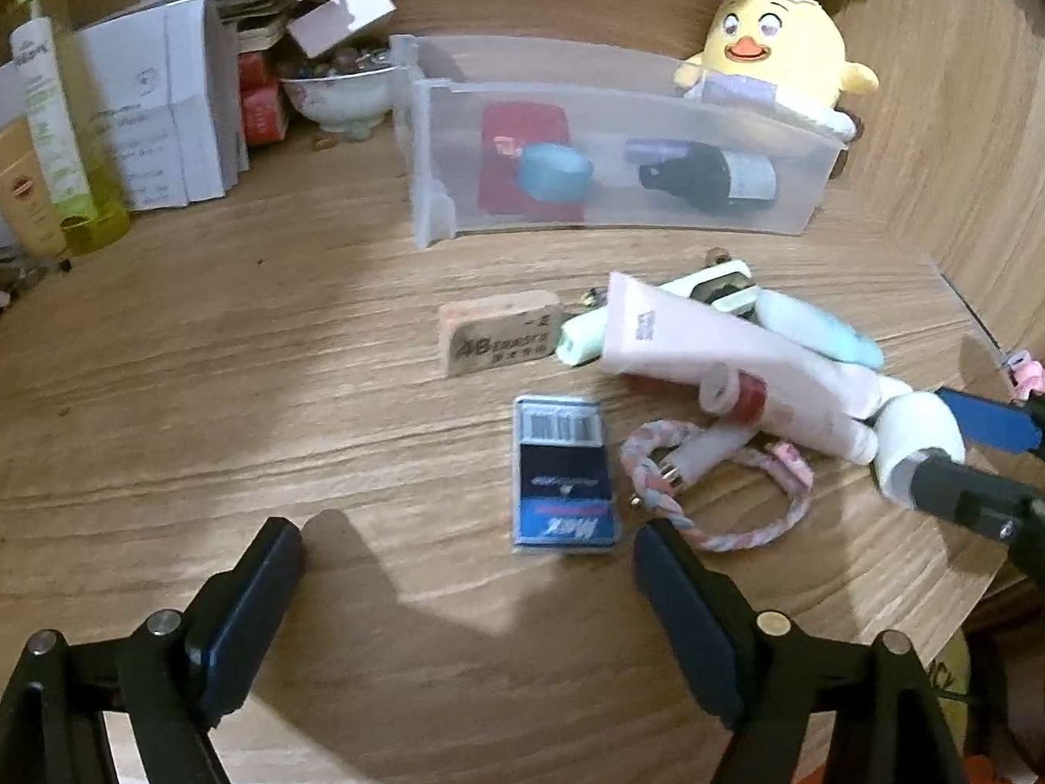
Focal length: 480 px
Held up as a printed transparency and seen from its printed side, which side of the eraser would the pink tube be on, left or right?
right
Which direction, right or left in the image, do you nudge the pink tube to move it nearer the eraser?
left
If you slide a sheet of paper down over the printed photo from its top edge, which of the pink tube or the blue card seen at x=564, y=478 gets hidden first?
the pink tube
